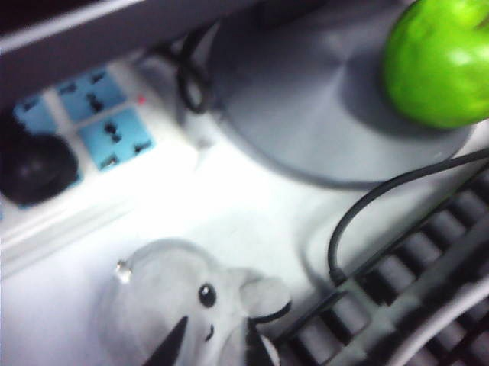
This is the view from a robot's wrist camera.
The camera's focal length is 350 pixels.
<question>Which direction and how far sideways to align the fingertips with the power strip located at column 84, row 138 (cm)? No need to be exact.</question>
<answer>9 cm left</answer>
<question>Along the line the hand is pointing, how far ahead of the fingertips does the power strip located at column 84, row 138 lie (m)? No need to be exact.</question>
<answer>approximately 0.12 m</answer>
